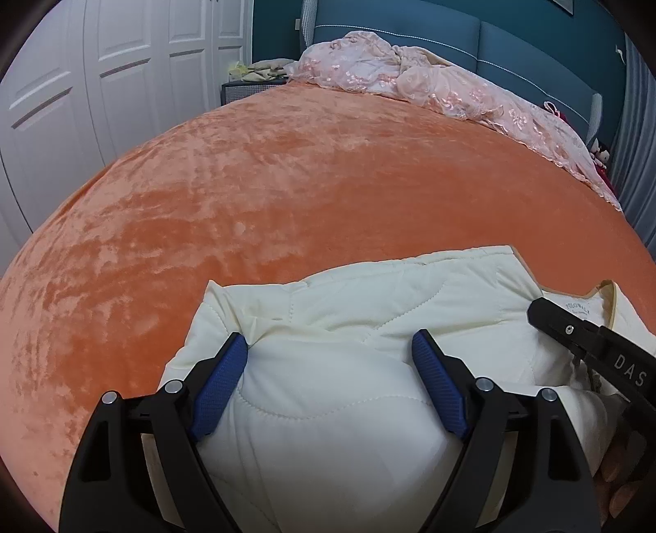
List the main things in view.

Gripper, padded off-white item, bed, orange cover, pink lacy fabric, headboard, white doors, curtain

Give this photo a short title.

Gripper at work in a bedroom

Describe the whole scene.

A black gripper with blue pads is at a padded off-white item lying on a bed with a velvety orange cover. A pale pink, lacy fabric is bunched near the blue headboard. White panelled doors stand to the left, and a grey-blue curtain hangs on the right.

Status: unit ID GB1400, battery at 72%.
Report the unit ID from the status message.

The unit ID is GB1400.

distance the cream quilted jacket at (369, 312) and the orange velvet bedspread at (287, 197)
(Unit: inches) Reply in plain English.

Close to 5.3 in.

